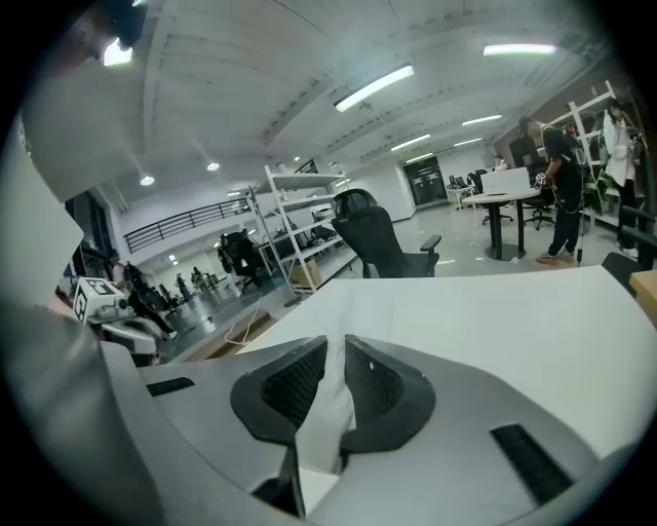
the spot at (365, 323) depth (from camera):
30 cm
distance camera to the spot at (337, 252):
384 cm
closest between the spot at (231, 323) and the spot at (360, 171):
the spot at (231, 323)
